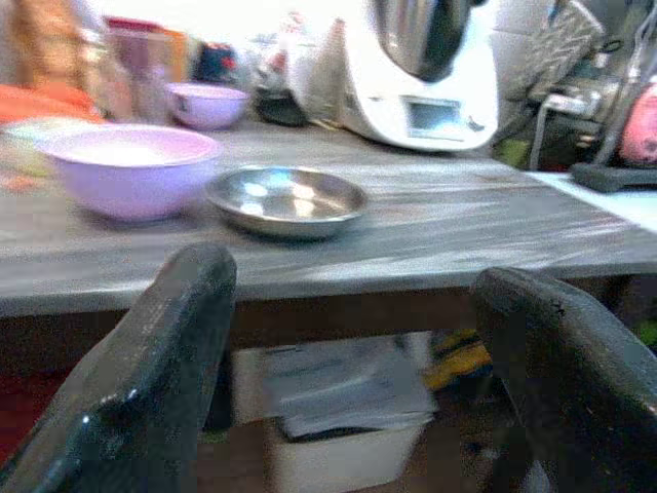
(1) How far from the camera would you say the surface at (119, 236) is?
Solution: 34.1 cm
(2) which is deeper the surface at (536, 407) or the surface at (273, 265)
Solution: the surface at (273, 265)
(3) Compared to the surface at (206, 274), how much farther from the lens is the surface at (541, 156)?
Solution: 84.9 cm
